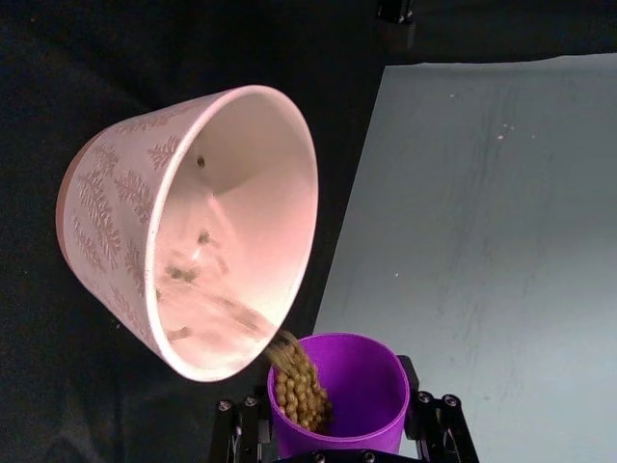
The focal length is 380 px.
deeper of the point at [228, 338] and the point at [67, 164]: The point at [228, 338]
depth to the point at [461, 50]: 0.752 m
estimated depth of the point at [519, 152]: 0.737 m
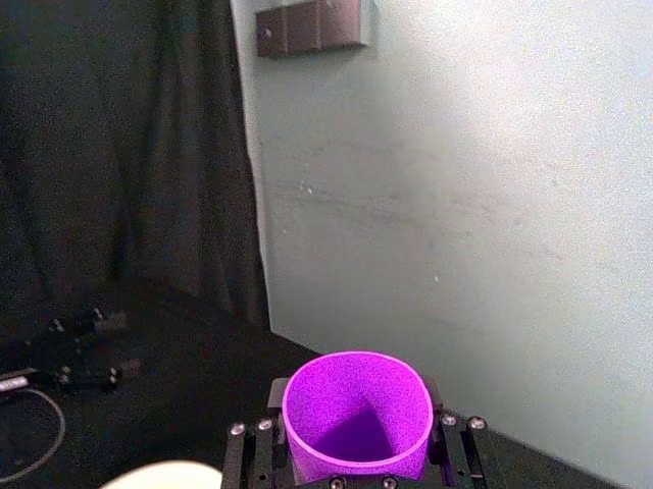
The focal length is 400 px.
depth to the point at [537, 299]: 0.675 m
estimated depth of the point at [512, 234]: 0.673 m
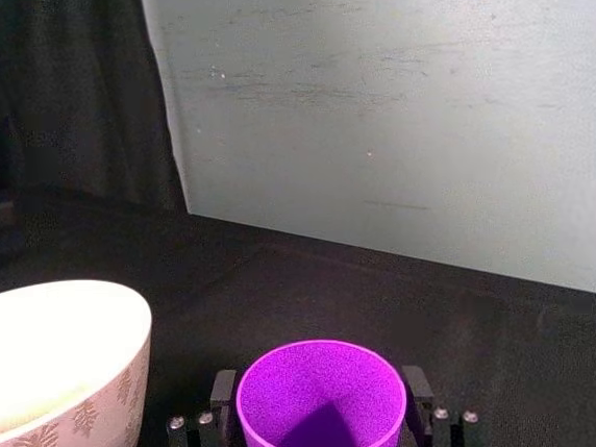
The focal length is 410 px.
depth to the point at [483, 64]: 0.598 m
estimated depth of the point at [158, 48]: 0.881 m
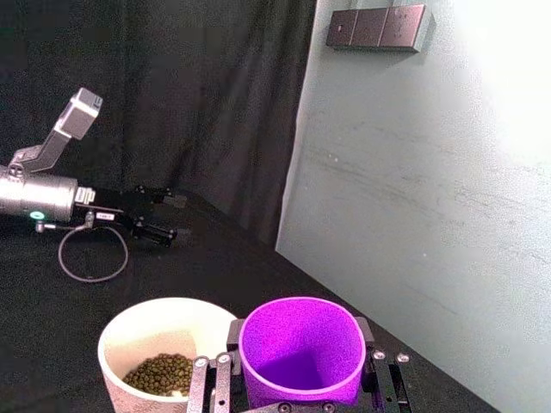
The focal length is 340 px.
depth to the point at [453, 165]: 0.715 m
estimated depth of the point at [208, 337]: 0.369 m
